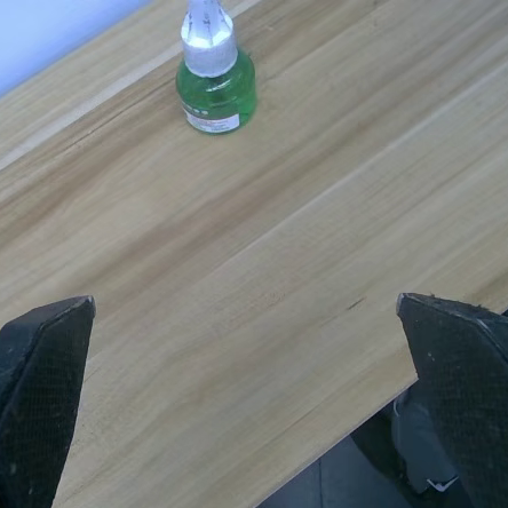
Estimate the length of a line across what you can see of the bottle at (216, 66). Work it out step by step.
Real size ~ 3.7 cm
Edge pixels: (180, 66), (253, 66)
Apparent size = 253 - 180 = 73 px
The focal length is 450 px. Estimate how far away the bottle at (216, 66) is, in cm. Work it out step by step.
Depth = focal length * real size / apparent size = 450 * 3.7 / 73 = 22.8 cm
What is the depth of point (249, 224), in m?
0.236
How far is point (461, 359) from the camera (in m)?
0.078
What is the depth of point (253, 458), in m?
0.199
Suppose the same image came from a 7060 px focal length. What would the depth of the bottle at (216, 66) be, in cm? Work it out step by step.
Depth = focal length * real size / apparent size = 7060 * 3.7 / 73 = 357.8 cm
